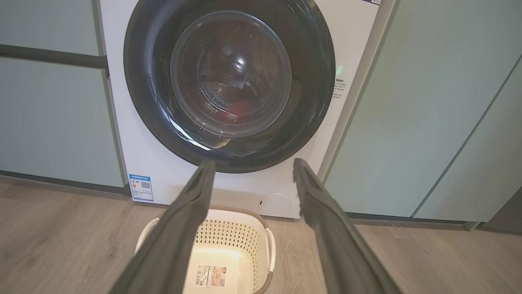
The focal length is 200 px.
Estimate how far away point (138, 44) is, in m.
0.43
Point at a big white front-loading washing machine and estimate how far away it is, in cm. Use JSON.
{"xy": [231, 78], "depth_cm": 51.3}
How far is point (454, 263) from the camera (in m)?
0.71
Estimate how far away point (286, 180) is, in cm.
65.6
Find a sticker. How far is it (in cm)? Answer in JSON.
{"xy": [140, 182], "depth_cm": 65.8}
